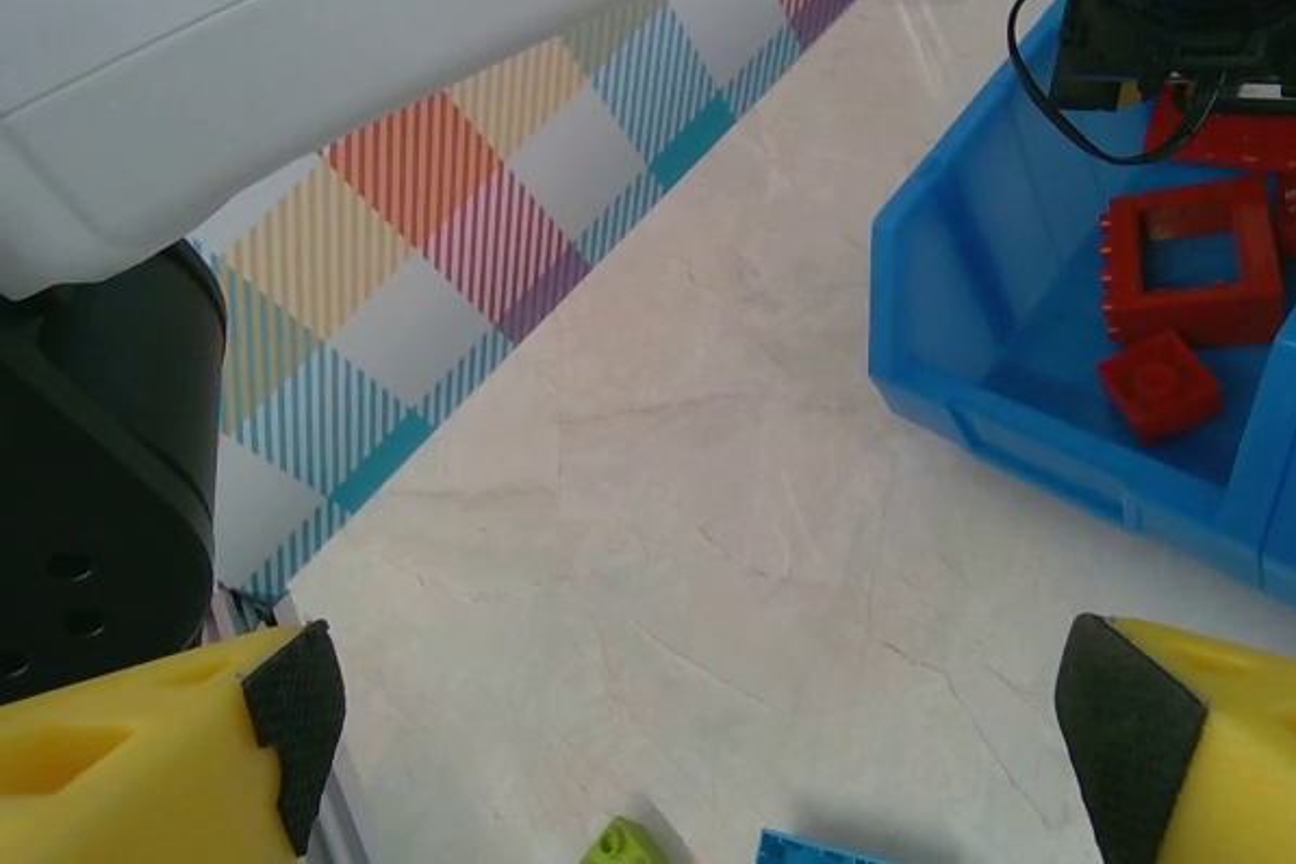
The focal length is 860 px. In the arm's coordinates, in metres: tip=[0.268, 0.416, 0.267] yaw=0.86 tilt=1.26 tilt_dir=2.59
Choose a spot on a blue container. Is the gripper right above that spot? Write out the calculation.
Blue container: pixel (958, 411)
Going straight down, the gripper lands: below the image
Gap right in the image ≈ 0.018 m
Gap up in the image ≈ 0.171 m
Image right, in the arm's axes = (cos(yaw), sin(yaw)) = (cos(0.86), sin(0.86)) = (0.652, 0.758)
Image up, in the arm's axes = (-sin(yaw), cos(yaw)) = (-0.758, 0.652)
Move = gap right * image right + gap up * image up = 0.018 * (0.652, 0.758) + 0.171 * (-0.758, 0.652) = (-0.118, 0.125) m
Goal = tip + move = (0.268, 0.416) + (-0.118, 0.125) = (0.150, 0.541) m
Length of the move = sqrt((-0.118)^2 + 0.125^2) = 0.172 m
Lined up (within 0.02 m)? 0.172 >= 0.02, so no
